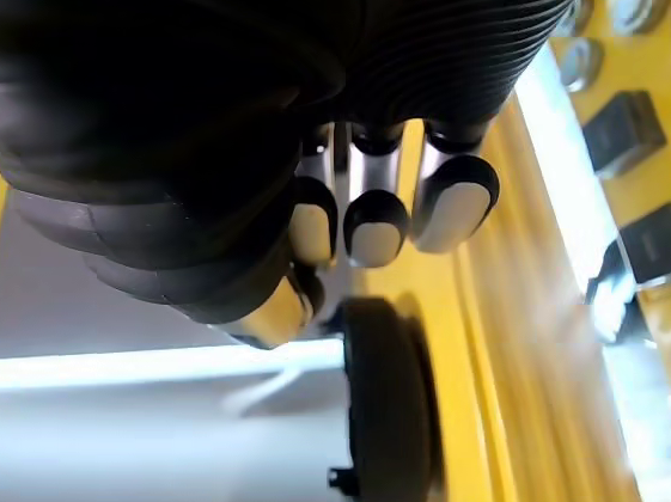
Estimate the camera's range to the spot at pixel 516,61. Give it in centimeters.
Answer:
9.4 cm
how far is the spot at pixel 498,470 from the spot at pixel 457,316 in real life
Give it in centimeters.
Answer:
7.5 cm
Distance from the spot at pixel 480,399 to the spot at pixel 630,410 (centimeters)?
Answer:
9.8 cm
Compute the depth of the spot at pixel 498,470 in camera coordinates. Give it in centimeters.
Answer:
17.3 cm
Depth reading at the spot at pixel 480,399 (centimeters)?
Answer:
18.3 cm
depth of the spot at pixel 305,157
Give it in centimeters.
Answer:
11.8 cm
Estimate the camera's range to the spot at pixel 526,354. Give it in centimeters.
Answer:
18.4 cm
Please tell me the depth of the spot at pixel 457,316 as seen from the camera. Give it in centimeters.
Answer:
20.2 cm
